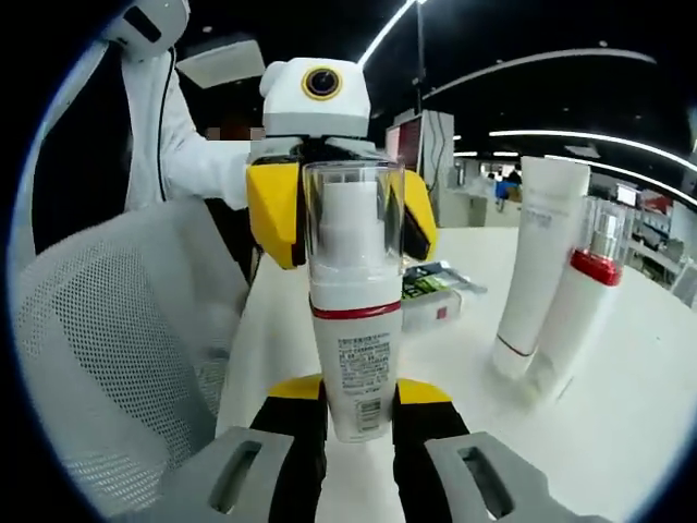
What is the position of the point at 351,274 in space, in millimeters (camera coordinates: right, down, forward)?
(-3, 1, 64)

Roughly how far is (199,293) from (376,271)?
0.958ft

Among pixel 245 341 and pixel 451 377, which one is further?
pixel 245 341

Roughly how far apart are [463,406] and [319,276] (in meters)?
0.162

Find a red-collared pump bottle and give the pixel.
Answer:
(583, 306)

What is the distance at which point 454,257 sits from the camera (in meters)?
0.465

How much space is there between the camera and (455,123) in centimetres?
412.4

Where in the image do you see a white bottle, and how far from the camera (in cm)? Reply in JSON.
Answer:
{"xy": [354, 328], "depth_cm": 6.6}

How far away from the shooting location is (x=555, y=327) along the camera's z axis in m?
0.114

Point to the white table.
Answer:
[610,436]

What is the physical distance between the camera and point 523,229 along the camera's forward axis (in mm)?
143

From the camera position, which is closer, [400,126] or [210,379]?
[210,379]

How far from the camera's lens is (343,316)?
6.6cm

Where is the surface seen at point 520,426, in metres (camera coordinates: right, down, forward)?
(0.122, 0.120, 0.116)

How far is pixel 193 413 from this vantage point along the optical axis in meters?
0.163

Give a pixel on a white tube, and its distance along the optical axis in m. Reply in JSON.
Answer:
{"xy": [542, 262], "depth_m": 0.128}

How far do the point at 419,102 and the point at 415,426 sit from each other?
0.961m

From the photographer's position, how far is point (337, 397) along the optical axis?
0.077 meters

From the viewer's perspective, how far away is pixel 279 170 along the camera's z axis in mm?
73

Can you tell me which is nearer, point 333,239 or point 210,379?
point 333,239

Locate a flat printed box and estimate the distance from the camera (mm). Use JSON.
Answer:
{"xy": [430, 296], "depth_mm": 258}

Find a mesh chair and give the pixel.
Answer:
(108, 359)

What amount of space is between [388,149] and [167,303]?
936 millimetres
